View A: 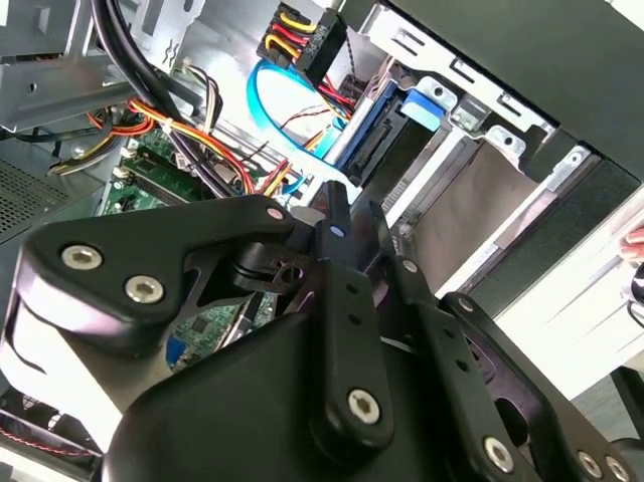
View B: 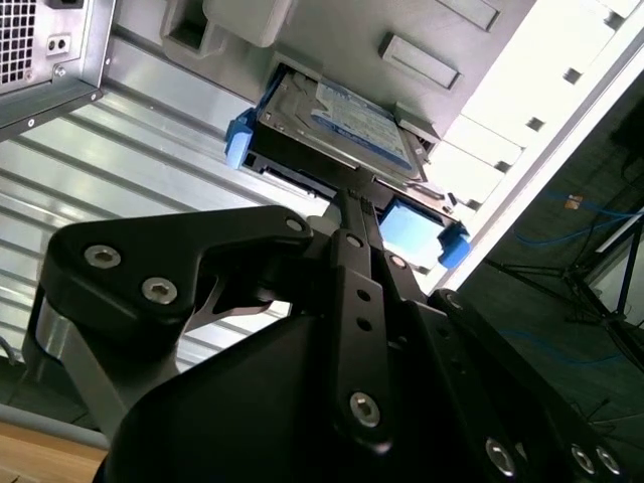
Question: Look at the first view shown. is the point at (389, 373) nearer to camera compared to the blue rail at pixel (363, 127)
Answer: yes

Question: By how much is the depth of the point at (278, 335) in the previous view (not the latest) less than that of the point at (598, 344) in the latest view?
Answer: 1.409 metres

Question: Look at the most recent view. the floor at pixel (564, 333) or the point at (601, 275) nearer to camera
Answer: the point at (601, 275)

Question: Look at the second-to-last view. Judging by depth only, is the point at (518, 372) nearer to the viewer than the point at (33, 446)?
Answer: yes

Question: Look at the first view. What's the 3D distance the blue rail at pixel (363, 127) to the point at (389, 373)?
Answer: 0.122 metres

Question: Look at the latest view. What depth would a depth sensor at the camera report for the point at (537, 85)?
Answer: 0.294 metres

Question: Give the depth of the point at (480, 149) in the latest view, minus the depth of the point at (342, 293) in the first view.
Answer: 0.232 metres

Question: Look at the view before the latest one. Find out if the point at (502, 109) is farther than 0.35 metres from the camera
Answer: no

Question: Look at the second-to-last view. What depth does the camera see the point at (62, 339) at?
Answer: 0.067 metres

